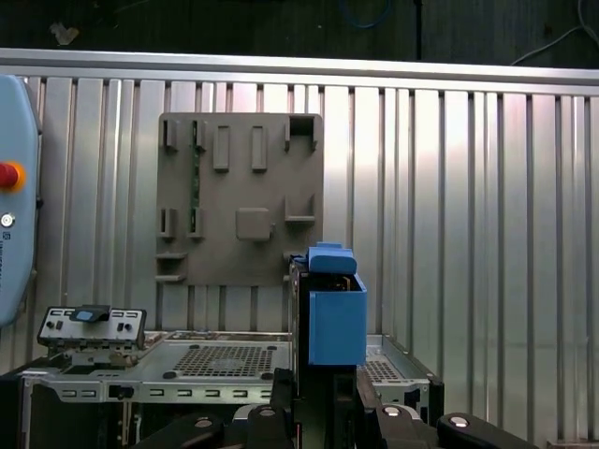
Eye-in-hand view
The camera is separated from point [488, 361] by 473 mm.
The straight-line distance between point [49, 141] and the grey fixture plate at pixel [239, 195] is 252 mm.
The grey fixture plate at pixel [239, 195] is at a depth of 462 mm.
